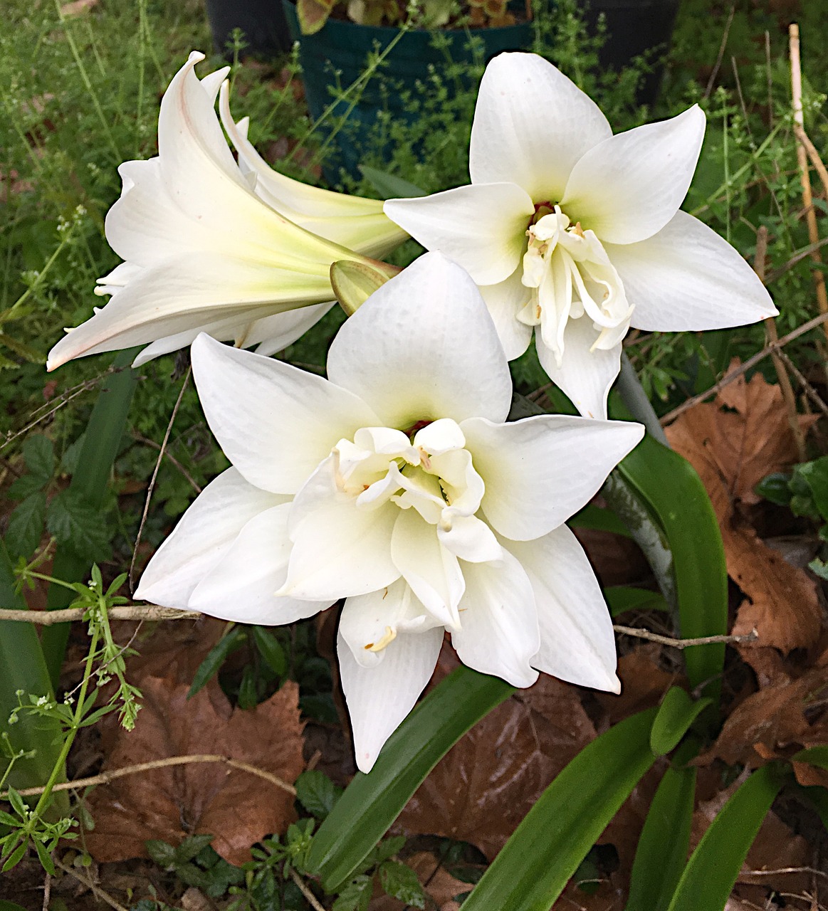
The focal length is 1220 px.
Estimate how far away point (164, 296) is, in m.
0.39
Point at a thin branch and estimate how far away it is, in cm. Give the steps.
Pixel: (155, 477)
Opposite edges: (129, 591), (188, 367)
Span in the image = sqrt((188 - 129)^2 + (591 - 367)^2) = 232 px
Real span ≈ 8.6 cm
Depth = focal length * real span / span in the image = 1220 * 8.6 / 232 = 45.2 cm
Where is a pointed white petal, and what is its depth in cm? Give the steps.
Pixel: (189, 302)
Opposite edges: (53, 348), (323, 277)
Span in the image = sqrt((323 - 53)^2 + (348 - 277)^2) = 279 px
Real span ≈ 9.1 cm
Depth = focal length * real span / span in the image = 1220 * 9.1 / 279 = 39.8 cm
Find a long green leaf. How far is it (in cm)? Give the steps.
Pixel: (90, 490)
Opposite edges: (52, 682), (126, 351)
Span in the image = sqrt((126 - 52)^2 + (682 - 351)^2) = 339 px
Real span ≈ 14.8 cm
Depth = focal length * real span / span in the image = 1220 * 14.8 / 339 = 53.3 cm
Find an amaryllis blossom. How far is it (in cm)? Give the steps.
Pixel: (398, 504)
Opposite edges: (198, 388), (609, 621)
Span in the image = sqrt((609 - 198)^2 + (621 - 388)^2) = 472 px
Real span ≈ 14.6 cm
Depth = focal length * real span / span in the image = 1220 * 14.6 / 472 = 37.7 cm
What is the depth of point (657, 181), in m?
0.41
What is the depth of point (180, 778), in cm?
54.0
